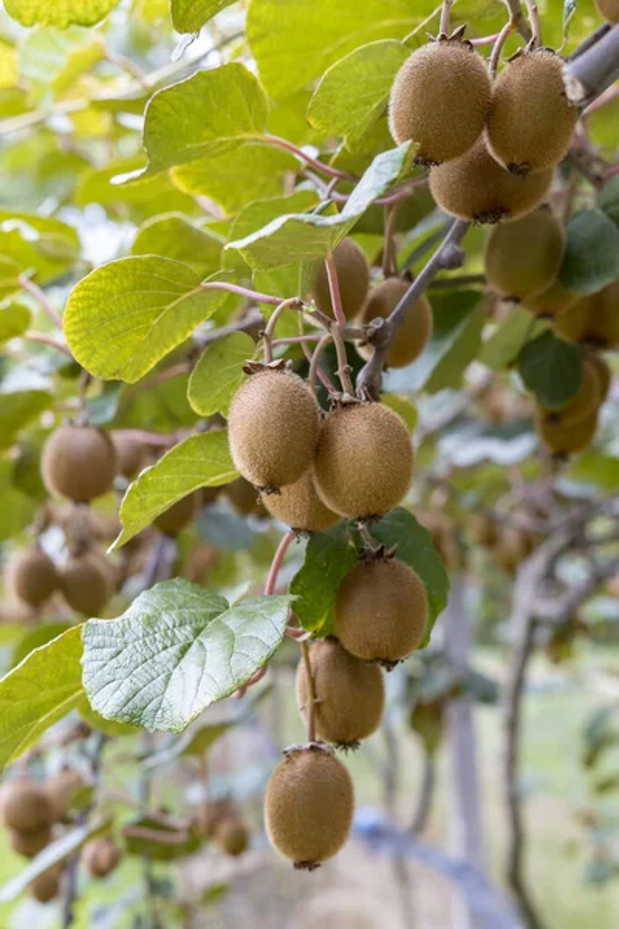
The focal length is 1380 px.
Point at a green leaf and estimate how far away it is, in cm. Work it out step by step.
Location: (177, 654)
Endpoints: (85, 686), (287, 613)
Apparent size = √((287 − 85)² + (686 − 613)²) = 215 px
True size ≈ 9.9 cm
Depth = focal length × true size / apparent size = 1380 × 9.9 / 215 = 63.5 cm
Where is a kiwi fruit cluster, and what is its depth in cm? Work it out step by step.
Location: (485, 126)
Endpoints: (410, 58), (547, 188)
Apparent size = √((547 − 410)² + (188 − 58)²) = 189 px
True size ≈ 9.0 cm
Depth = focal length × true size / apparent size = 1380 × 9.0 / 189 = 65.7 cm
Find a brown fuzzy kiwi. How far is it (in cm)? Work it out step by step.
Location: (308, 805)
Endpoints: (305, 869), (313, 743)
Apparent size = √((313 − 305)² + (869 − 743)²) = 126 px
True size ≈ 6.5 cm
Depth = focal length × true size / apparent size = 1380 × 6.5 / 126 = 71.2 cm
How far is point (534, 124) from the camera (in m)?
0.652
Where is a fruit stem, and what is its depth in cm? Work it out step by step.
Location: (311, 691)
Endpoints: (305, 643), (314, 740)
Apparent size = √((314 − 305)² + (740 − 643)²) = 97 px
True size ≈ 5.2 cm
Depth = focal length × true size / apparent size = 1380 × 5.2 / 97 = 74.0 cm
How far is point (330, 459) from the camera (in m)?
0.657
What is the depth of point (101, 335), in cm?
70.8
